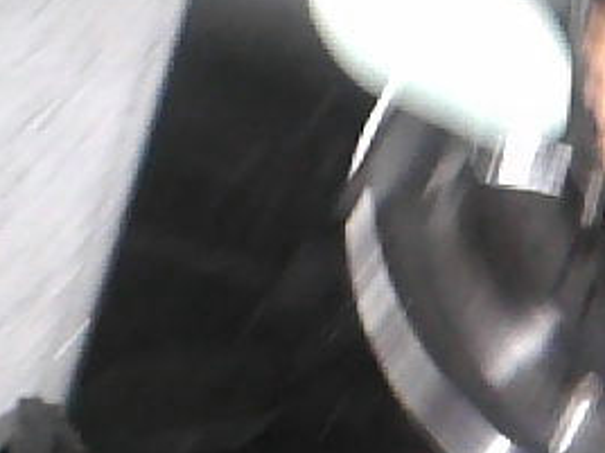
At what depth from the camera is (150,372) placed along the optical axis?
0.28 metres

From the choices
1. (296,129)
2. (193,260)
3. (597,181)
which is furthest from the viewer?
(296,129)

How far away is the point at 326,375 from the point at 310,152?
7.2cm

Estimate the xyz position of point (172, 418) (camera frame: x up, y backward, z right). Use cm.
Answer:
(-4.7, -27.8, -3.1)

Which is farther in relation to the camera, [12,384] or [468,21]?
[12,384]

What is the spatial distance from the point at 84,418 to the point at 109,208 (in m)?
0.06

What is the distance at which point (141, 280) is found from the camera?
29.4 cm

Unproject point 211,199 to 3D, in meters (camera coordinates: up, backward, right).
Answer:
(0.007, -0.314, -0.025)

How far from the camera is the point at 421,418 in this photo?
297mm

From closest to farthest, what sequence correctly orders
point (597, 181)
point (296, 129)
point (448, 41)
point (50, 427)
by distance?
point (50, 427) → point (448, 41) → point (597, 181) → point (296, 129)

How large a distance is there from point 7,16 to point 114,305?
0.09 m

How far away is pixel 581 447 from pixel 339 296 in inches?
3.14

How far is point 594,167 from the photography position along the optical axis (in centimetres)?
25.1

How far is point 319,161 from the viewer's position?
0.33 meters

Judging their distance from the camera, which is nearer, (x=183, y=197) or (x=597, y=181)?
(x=597, y=181)

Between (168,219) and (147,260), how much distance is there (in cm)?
1.4

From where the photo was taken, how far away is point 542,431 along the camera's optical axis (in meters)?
0.30

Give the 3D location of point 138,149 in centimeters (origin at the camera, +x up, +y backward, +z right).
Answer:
(2.1, -31.6, -4.4)

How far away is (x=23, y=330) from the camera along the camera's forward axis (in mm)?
281

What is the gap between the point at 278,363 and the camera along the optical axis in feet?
0.97

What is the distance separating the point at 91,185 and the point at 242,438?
0.261 ft

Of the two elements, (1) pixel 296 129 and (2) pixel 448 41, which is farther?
(1) pixel 296 129

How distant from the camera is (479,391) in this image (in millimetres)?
295
